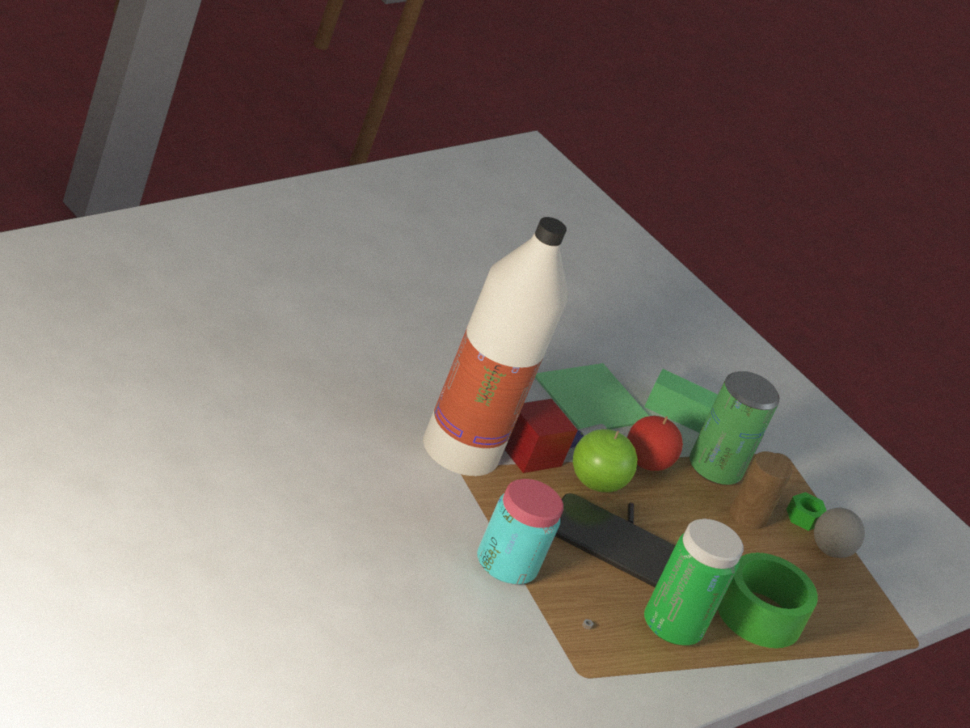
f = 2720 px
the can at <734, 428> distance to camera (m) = 3.06
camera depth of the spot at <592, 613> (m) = 2.86
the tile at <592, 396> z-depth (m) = 3.16
